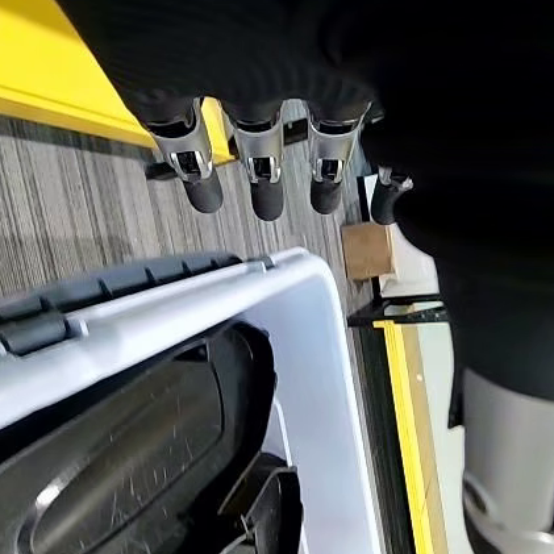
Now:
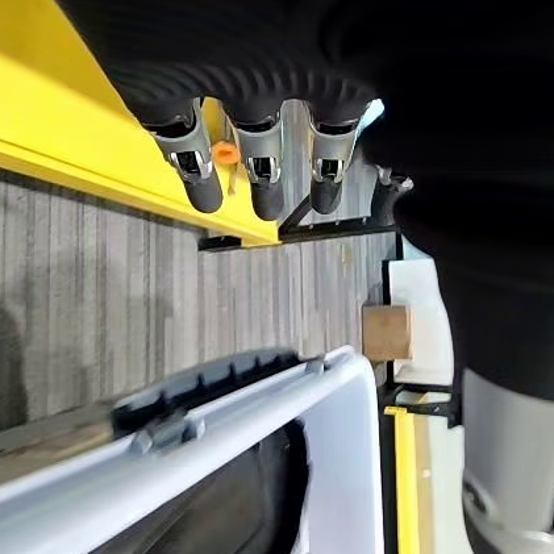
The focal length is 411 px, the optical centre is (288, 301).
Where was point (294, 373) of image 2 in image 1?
[229, 272]
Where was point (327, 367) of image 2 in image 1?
[273, 266]
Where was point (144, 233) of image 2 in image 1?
[78, 163]
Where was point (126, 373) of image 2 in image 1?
hidden
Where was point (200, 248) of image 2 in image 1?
[149, 176]
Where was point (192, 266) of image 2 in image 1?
[144, 197]
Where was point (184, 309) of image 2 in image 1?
[143, 244]
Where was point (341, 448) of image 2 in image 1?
[308, 353]
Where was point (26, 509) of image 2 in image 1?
out of view
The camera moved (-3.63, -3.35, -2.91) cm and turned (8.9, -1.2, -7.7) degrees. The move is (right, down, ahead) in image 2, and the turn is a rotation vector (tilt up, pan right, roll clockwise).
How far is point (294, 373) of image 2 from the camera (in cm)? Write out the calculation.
Match in image 1: (229, 272)
Lens distortion: small
Without the rotation = (229, 272) rotated by (-8.9, 1.2, 7.7) degrees = (238, 329)
Parallax in x = 238 − 294 = -56 px
Pixels from centre = 238 − 288 = -50 px
Depth = (focal length × move right − pixels from centre × move ahead) ÷ parallax = (411 × (-3.63) − (-50) × (-2.91)) ÷ (-56) = (-1491.93 − 145.5) ÷ (-56) = -1637.43 ÷ (-56) = 29.2 cm
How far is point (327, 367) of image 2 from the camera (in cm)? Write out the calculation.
Match in image 1: (273, 266)
Lens distortion: small
Without the rotation = (273, 266) rotated by (-8.9, 1.2, 7.7) degrees = (282, 329)
Parallax in x = 282 − 327 = -45 px
Pixels from centre = 282 − 288 = -6 px
Depth = (focal length × move right − pixels from centre × move ahead) ÷ parallax = (411 × (-3.63) − (-6) × (-2.91)) ÷ (-45) = (-1491.93 − 17.46) ÷ (-45) = -1509.39 ÷ (-45) = 33.5 cm
